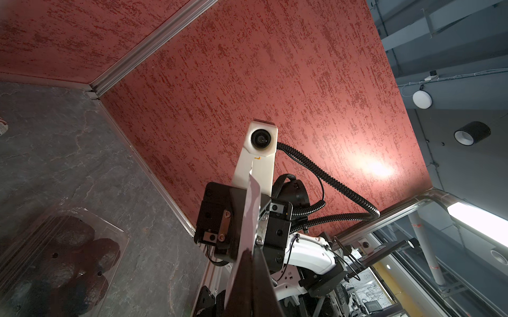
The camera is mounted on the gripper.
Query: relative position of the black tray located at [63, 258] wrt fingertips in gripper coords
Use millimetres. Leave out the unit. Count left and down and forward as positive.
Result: 300, 174, 122
